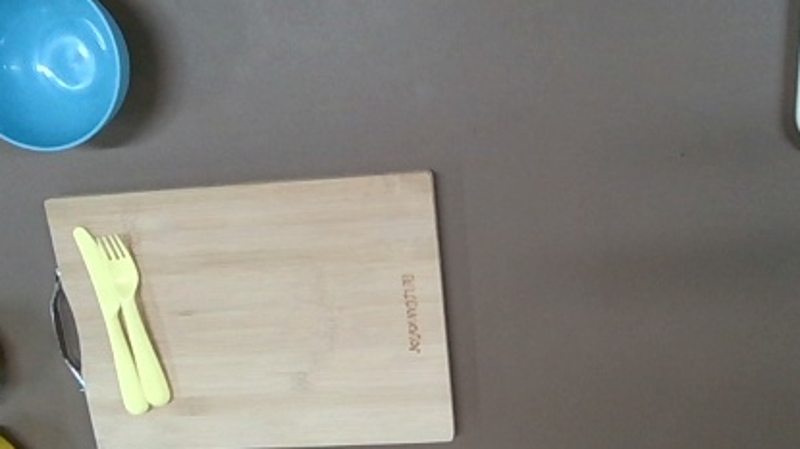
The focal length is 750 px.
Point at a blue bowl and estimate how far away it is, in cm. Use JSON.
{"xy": [35, 47], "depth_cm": 59.3}
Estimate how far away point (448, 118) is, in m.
0.604
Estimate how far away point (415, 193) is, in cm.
60.9
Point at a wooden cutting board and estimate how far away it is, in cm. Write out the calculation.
Position in the image: (292, 297)
Endpoints: (78, 331), (441, 306)
Apparent size = √((441 - 78)² + (331 - 306)²) = 364 px
Physical size ≈ 32.4 cm
Depth = focal length · physical size / apparent size = 750 · 32.4 / 364 = 66.8 cm
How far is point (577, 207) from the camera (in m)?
0.615
